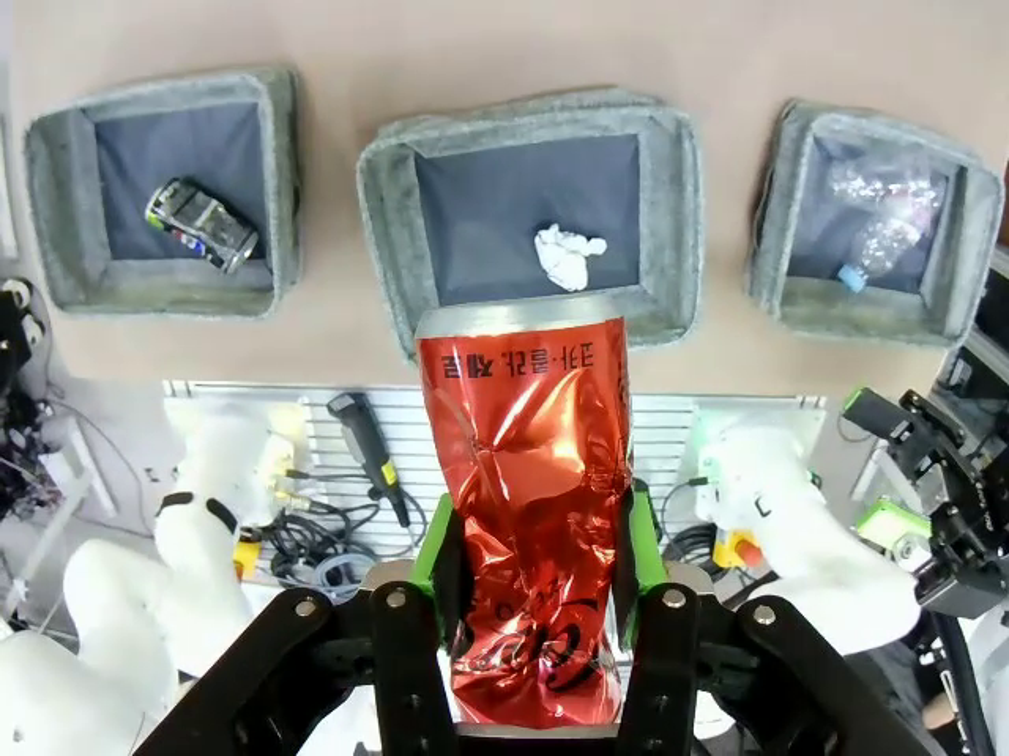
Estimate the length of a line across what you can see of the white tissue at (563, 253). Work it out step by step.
Physical size ≈ 5.4 cm
Endpoints: (535, 238), (585, 265)
Apparent size = √((585 − 535)² + (265 − 238)²) = 57 px
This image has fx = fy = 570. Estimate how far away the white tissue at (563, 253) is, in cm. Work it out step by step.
Distance = focal length × physical size / apparent size = 570 × 5.4 / 57 = 54.0 cm
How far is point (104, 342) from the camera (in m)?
0.516
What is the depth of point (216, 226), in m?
0.468
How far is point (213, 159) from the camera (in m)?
0.455
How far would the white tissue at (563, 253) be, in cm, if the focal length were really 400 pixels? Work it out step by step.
Distance = focal length × physical size / apparent size = 400 × 5.4 / 57 = 37.9 cm
